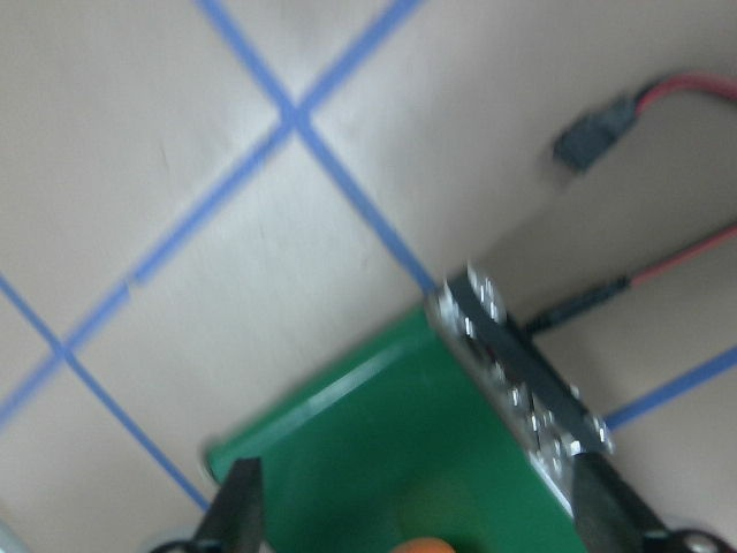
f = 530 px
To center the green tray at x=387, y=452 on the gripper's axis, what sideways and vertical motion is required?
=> left 6 mm, down 36 mm
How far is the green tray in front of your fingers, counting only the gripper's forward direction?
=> ~92 mm
